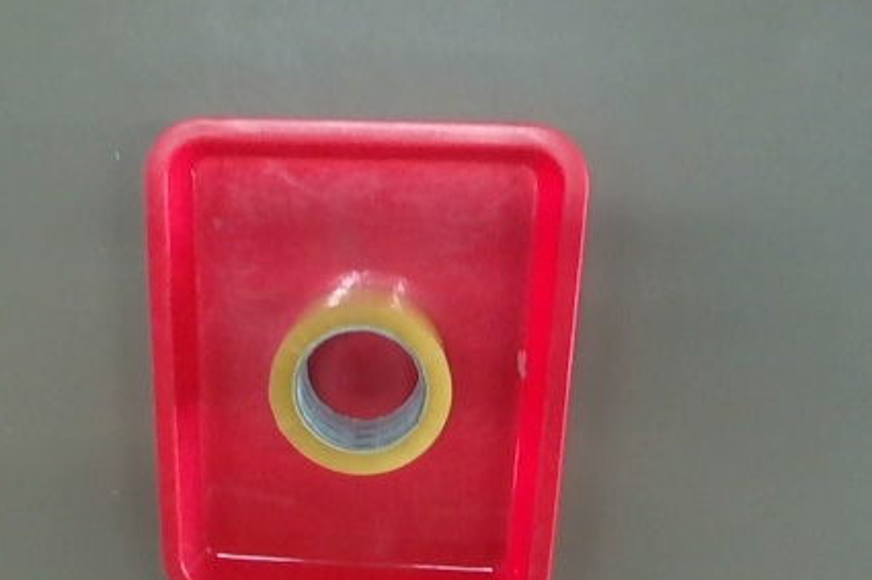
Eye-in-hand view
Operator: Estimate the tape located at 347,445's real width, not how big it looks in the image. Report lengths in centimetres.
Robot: approx. 11.1 cm
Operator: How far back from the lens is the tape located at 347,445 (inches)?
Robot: approx. 19.9 in
